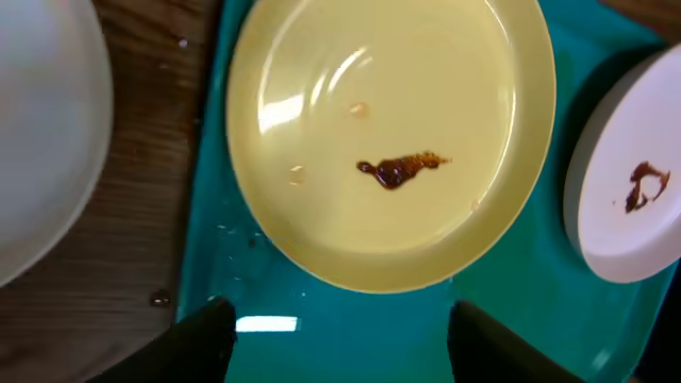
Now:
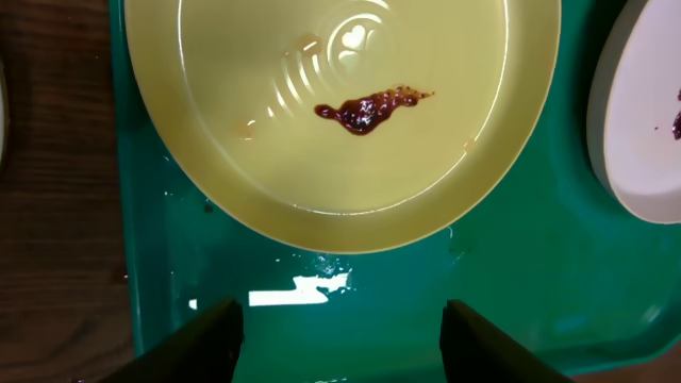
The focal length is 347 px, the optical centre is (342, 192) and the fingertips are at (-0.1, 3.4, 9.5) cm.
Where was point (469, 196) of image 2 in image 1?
[473, 249]
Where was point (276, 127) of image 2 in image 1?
[323, 177]
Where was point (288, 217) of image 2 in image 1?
[323, 255]
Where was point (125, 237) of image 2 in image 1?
[184, 255]
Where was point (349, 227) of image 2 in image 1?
[371, 267]
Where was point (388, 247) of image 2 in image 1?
[400, 289]
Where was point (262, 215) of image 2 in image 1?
[301, 249]
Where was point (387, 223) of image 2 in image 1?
[403, 267]
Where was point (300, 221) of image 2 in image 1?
[332, 259]
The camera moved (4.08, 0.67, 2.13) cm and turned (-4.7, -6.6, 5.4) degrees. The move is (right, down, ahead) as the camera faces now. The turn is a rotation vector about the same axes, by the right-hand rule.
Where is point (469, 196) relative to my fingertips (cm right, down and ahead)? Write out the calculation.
In image 1: (473, 249)
Lens distortion: small
With the camera's turn undone = (473, 249) rotated by (4.7, 6.6, -5.4) degrees = (523, 207)
Disparity in x = 523 - 469 = 54 px
Pixels from centre = 523 - 342 = 181 px
Depth = (focal length × move right - pixels from centre × move ahead) / disparity = (347 × 4.08 - 181 × 2.13) / 54 = (1415.76 - 385.53) / 54 = 1030.23 / 54 = 19.1 cm
Right of the camera = (x - centre x) × depth / focal length = (469 - 342) × 19.1 / 347 = 7.0 cm
Down from the camera = (y - centre y) × depth / focal length = (196 - 192) × 19.1 / 347 = 0.2 cm
From the fingertips = (right, down, depth) - fingertips = (7.0, 0.2, 19.1) - (-0.1, 3.4, 9.5) = (7.1, -3.2, 9.6) cm
Would the fingertips close on that exact spot? no
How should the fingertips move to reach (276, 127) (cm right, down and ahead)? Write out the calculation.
In image 1: (323, 177)
Lens distortion: small
With the camera's turn undone = (323, 177) rotated by (4.7, 6.6, -5.4) degrees = (360, 148)
Disparity in x = 360 - 276 = 84 px
Pixels from centre = 360 - 342 = 18 px
Depth = (focal length × move right - pixels from centre × move ahead) / disparity = (347 × 4.08 - 18 × 2.13) / 84 = (1415.76 - 38.34) / 84 = 1377.42 / 84 = 16.4 cm
Right of the camera = (x - centre x) × depth / focal length = (276 - 342) × 16.4 / 347 = -3.1 cm
Down from the camera = (y - centre y) × depth / focal length = (127 - 192) × 16.4 / 347 = -3.1 cm
From the fingertips = (right, down, depth) - fingertips = (-3.1, -3.1, 16.4) - (-0.1, 3.4, 9.5) = (-3.0, -6.5, 6.9) cm
Would the fingertips close on that exact spot? no
